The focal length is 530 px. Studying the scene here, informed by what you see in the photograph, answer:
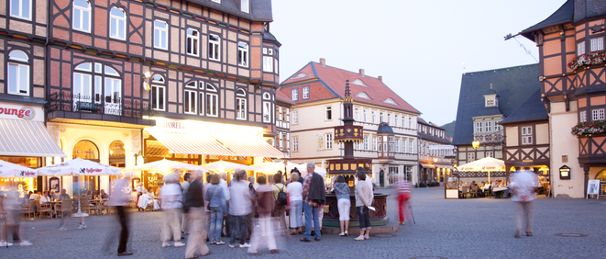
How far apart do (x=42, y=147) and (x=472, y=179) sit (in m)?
39.0

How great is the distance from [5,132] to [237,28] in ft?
47.7

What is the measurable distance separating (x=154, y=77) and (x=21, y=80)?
22.1 feet

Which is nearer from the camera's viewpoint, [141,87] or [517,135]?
[141,87]

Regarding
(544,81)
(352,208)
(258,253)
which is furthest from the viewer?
(544,81)

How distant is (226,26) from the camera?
30904mm

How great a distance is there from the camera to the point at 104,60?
24.9 m

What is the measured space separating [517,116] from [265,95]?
59.5 feet

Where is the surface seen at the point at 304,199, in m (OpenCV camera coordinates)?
(0.04, 1.69, 12.79)

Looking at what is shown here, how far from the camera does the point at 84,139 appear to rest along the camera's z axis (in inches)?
967

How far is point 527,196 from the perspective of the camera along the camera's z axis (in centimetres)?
1205

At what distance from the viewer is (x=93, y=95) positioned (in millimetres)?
24359

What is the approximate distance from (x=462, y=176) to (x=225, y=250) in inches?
1731

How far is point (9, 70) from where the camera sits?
2176 centimetres

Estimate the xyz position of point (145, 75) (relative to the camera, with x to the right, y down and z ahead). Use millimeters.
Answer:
(-7852, -2672, 26393)

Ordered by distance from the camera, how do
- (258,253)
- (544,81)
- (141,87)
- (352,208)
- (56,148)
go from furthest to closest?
(544,81) > (141,87) > (56,148) > (352,208) > (258,253)

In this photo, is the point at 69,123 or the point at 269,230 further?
the point at 69,123

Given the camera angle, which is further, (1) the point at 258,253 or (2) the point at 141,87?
(2) the point at 141,87

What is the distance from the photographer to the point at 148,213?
22257mm

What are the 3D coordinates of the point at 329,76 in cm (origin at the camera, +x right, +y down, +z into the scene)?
(300, -595, 5963)

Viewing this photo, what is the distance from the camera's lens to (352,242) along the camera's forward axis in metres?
11.9

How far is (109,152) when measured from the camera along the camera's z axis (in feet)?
83.4

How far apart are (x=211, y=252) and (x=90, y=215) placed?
42.7 ft
